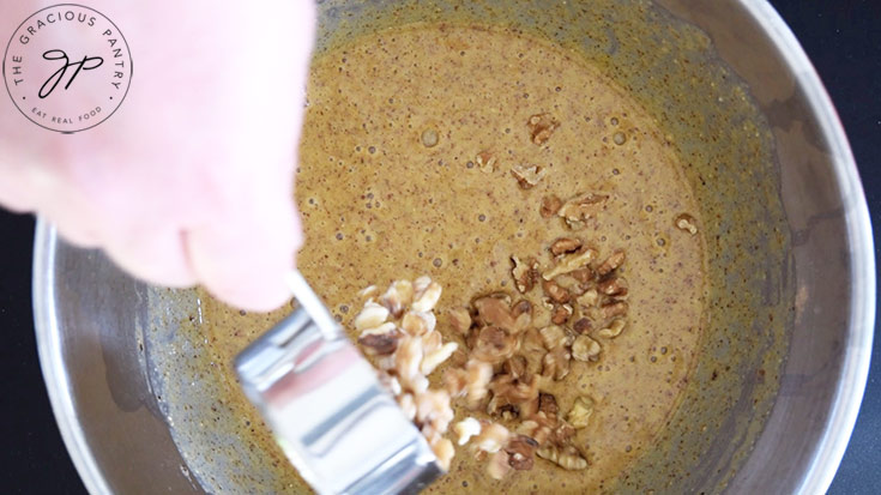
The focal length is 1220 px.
Could you estimate how far the walnut piece near column 563, row 457 is from the camera, in meters? Number only.
Answer: 0.352
Measure the walnut piece near column 563, row 457 for me, longest side. Answer in meters. Number only.
Answer: 0.015
Quick check: width of the walnut piece near column 563, row 457, in meters? Number only.
Answer: 0.007
